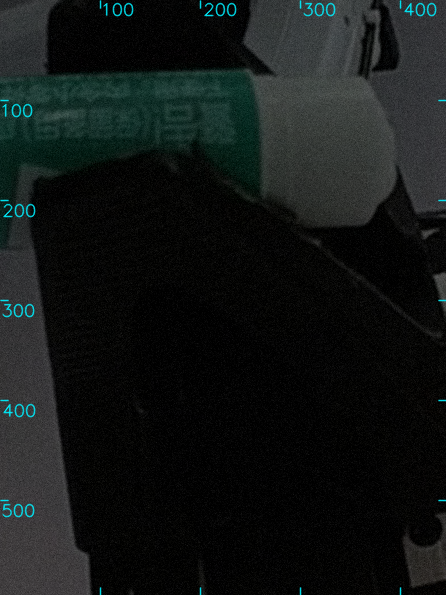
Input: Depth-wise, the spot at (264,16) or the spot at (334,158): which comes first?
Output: Pretty sure it's the spot at (334,158).
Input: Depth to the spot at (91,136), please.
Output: I'd say 77mm.
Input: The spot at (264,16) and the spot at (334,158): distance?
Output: That's roughly 299mm.
